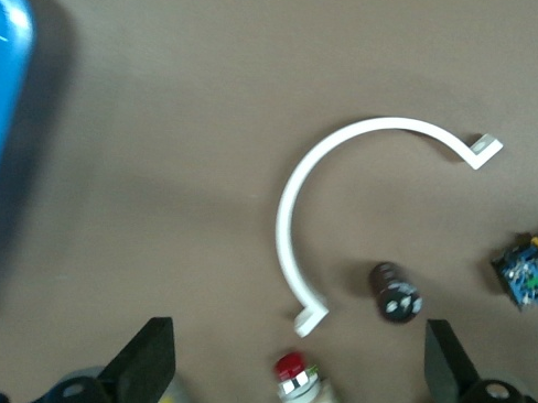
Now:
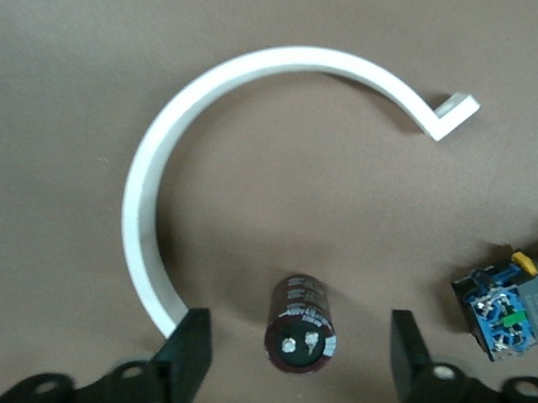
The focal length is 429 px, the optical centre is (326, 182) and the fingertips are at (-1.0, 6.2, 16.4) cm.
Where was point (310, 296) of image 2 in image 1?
[400, 275]
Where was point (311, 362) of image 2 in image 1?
[405, 316]
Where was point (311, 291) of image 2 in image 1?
[399, 272]
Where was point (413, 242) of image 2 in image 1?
[462, 235]
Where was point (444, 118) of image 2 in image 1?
[480, 154]
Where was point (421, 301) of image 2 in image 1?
[469, 274]
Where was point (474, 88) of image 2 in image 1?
[498, 129]
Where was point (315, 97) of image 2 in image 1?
[391, 143]
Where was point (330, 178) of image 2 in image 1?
[403, 196]
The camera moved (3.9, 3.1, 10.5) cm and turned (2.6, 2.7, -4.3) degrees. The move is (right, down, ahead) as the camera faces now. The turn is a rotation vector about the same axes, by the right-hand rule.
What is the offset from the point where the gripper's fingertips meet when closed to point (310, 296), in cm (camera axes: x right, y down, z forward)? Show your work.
In image 1: (400, 275)
Lens distortion: small
Without the rotation = (400, 275) rotated by (-2.6, -2.7, 4.3) degrees = (372, 299)
Parallax in x = 372 - 310 = 62 px
Pixels from centre = 372 - 326 = 46 px
Depth = (focal length * move right - pixels from centre * move ahead) / parallax = (429 * 3.9 - 46 * 10.5) / 62 = (1673.1 - 483) / 62 = 1190.1 / 62 = 19.2 cm
Right of the camera = (x - centre x) * depth / focal length = (310 - 326) * 19.2 / 429 = -0.7 cm
Down from the camera = (y - centre y) * depth / focal length = (296 - 182) * 19.2 / 429 = 5.1 cm
From the fingertips = (right, down, depth) - fingertips = (-0.7, 5.1, 19.2) - (-1.0, 6.2, 16.4) = (0.3, -1.1, 2.8) cm
Between the fingers? no
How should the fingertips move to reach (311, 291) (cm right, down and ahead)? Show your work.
In image 1: (399, 272)
Lens distortion: small
Without the rotation = (399, 272) rotated by (-2.6, -2.7, 4.3) degrees = (371, 296)
Parallax in x = 371 - 311 = 60 px
Pixels from centre = 371 - 326 = 45 px
Depth = (focal length * move right - pixels from centre * move ahead) / parallax = (429 * 3.9 - 45 * 10.5) / 60 = (1673.1 - 472.5) / 60 = 1200.6 / 60 = 20.0 cm
Right of the camera = (x - centre x) * depth / focal length = (311 - 326) * 20.0 / 429 = -0.7 cm
Down from the camera = (y - centre y) * depth / focal length = (291 - 182) * 20.0 / 429 = 5.1 cm
From the fingertips = (right, down, depth) - fingertips = (-0.7, 5.1, 20.0) - (-1.0, 6.2, 16.4) = (0.3, -1.1, 3.6) cm
Between the fingers? no
